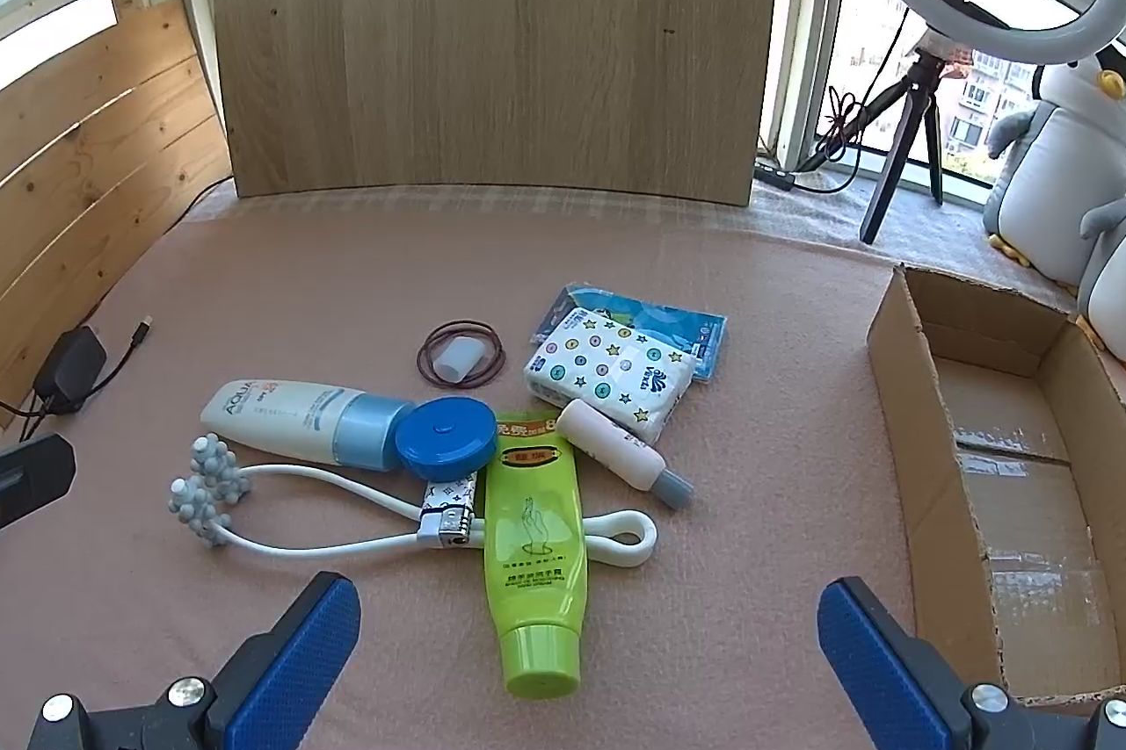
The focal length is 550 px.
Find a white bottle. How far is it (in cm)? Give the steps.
Location: (581, 424)
Edge pixels: (562, 410), (689, 500)
Apparent span = √((689 − 562)² + (500 − 410)²) = 156 px
Actual span ≈ 7.6 cm
Distance from the camera = focal length × actual span ÷ apparent span = 550 × 7.6 ÷ 156 = 26.8 cm
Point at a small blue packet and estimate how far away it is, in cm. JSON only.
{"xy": [698, 333], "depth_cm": 33.2}
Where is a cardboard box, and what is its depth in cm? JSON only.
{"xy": [1040, 535], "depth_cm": 23.3}
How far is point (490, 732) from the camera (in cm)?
19.4
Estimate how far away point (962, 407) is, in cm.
29.5
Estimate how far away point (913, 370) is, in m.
0.257
